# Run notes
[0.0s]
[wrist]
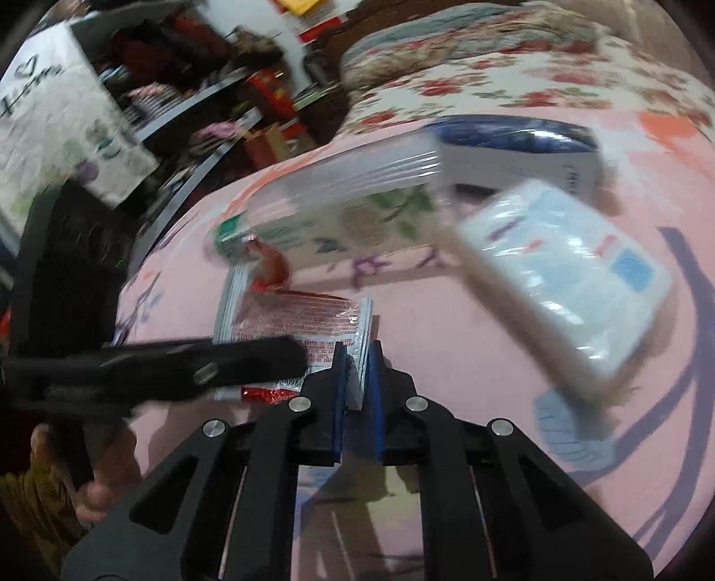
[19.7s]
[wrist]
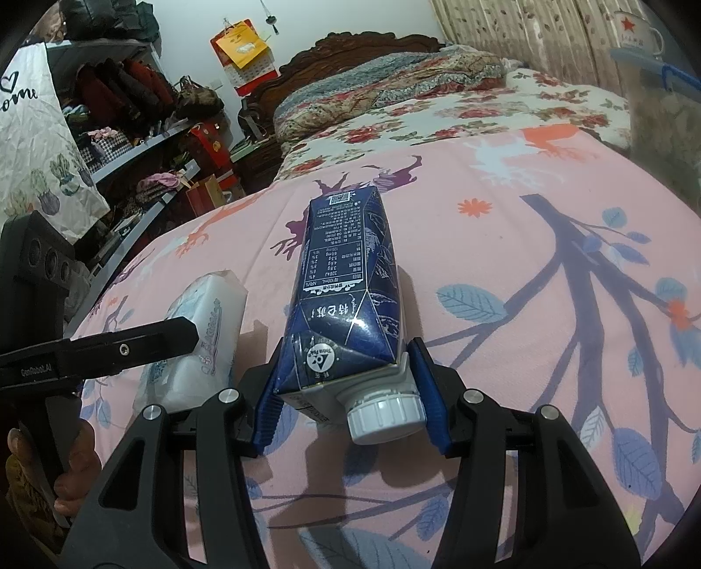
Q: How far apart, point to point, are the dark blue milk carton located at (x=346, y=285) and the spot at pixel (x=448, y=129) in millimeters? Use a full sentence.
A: As the crow flies, the dark blue milk carton located at (x=346, y=285) to the spot at pixel (x=448, y=129) is 731 mm.
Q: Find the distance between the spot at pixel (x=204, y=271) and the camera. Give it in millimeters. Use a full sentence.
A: The depth of the spot at pixel (x=204, y=271) is 307 mm.
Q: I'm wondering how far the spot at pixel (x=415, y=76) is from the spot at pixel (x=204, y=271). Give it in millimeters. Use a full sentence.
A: The estimated distance from the spot at pixel (x=415, y=76) to the spot at pixel (x=204, y=271) is 1514 mm.
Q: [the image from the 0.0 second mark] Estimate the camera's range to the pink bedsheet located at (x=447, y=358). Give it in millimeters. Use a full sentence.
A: The pink bedsheet located at (x=447, y=358) has a depth from the camera of 115 mm.
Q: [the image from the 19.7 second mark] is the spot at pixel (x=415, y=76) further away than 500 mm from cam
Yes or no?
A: yes
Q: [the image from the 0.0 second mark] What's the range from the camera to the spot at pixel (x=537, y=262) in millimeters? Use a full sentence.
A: The z-distance from the camera to the spot at pixel (x=537, y=262) is 85 mm.
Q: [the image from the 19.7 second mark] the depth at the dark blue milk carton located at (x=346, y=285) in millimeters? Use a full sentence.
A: In camera coordinates, the dark blue milk carton located at (x=346, y=285) has a depth of 103 mm.
